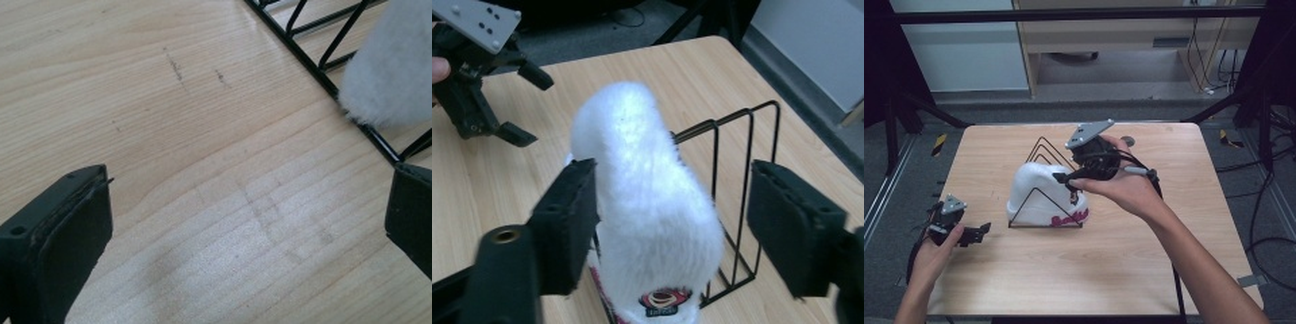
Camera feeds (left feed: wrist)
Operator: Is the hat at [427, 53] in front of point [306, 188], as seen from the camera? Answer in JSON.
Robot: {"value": true}
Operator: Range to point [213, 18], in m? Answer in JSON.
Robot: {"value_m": 0.20}
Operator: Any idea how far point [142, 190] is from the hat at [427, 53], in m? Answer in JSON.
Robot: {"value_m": 0.13}
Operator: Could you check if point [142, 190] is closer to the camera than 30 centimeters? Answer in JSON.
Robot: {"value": true}
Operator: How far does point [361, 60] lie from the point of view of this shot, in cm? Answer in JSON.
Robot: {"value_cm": 14}
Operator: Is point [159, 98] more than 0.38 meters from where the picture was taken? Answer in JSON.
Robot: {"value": false}
